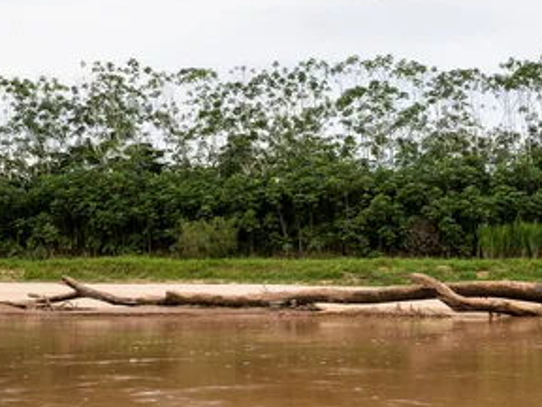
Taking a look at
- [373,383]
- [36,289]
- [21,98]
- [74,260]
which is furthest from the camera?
[21,98]

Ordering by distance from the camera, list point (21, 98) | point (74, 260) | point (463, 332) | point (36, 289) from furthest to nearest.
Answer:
1. point (21, 98)
2. point (74, 260)
3. point (36, 289)
4. point (463, 332)

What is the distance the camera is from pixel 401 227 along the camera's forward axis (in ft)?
135

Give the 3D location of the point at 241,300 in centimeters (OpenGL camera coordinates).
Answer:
(-62, -210, -2210)

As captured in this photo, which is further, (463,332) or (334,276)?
(334,276)

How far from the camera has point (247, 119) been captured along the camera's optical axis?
5132cm

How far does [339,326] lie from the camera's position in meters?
21.1

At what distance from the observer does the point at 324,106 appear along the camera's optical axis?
169 ft

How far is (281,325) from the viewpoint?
21703 mm

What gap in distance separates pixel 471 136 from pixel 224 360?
38585 millimetres

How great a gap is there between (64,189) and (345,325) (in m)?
27.2

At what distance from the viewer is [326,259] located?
3951 cm

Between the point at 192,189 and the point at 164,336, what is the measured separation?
26451mm

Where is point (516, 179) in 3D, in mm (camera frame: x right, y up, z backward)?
(10399, 996, -42567)

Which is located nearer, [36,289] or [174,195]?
[36,289]

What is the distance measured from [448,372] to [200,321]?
10.4 metres

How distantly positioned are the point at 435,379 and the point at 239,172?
38006mm

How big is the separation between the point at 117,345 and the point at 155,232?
2776 cm

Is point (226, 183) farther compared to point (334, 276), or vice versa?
point (226, 183)

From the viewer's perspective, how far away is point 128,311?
23260 millimetres

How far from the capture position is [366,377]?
12611mm

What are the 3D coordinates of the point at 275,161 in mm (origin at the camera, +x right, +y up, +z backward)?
(241, 2050, -49355)

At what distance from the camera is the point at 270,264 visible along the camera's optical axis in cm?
3607
